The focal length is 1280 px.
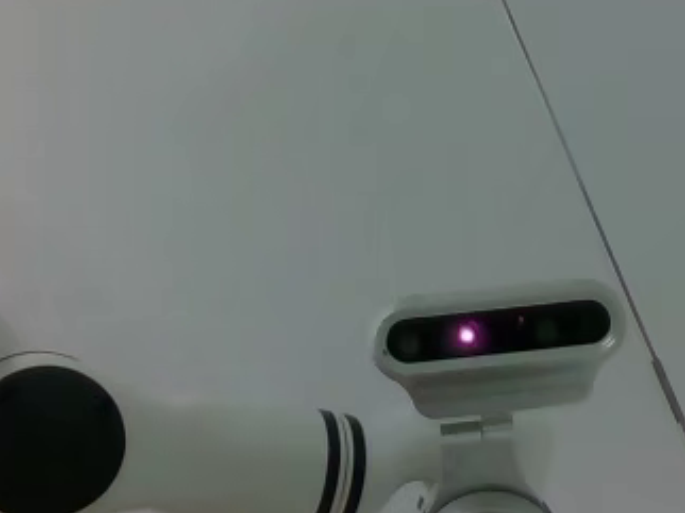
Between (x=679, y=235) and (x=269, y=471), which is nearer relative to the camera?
(x=269, y=471)

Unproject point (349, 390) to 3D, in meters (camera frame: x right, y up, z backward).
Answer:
(0.005, -0.086, -0.830)

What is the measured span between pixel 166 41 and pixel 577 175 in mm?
281

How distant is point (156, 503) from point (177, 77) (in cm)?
41.2

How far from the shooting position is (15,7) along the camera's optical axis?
33.82 inches

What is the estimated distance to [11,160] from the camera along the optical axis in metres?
0.85

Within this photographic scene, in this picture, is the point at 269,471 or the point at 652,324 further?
the point at 652,324

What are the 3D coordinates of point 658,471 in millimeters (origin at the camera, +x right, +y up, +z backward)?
(202, -138, -816)

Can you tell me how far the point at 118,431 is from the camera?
479 millimetres

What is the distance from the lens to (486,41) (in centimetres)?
83.5

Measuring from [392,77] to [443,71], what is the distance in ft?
0.11

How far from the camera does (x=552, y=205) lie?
82.7cm

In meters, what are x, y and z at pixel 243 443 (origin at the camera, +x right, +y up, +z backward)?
(-0.039, -0.074, -0.514)

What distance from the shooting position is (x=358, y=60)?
0.84 metres

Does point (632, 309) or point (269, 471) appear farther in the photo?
point (632, 309)

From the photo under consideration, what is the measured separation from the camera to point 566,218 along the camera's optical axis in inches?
32.53

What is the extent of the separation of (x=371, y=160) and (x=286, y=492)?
13.81 inches

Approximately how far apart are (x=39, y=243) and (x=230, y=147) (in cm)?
13.7

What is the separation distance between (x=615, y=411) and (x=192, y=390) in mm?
272

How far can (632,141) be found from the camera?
826 mm

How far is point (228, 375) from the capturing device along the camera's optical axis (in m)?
0.84
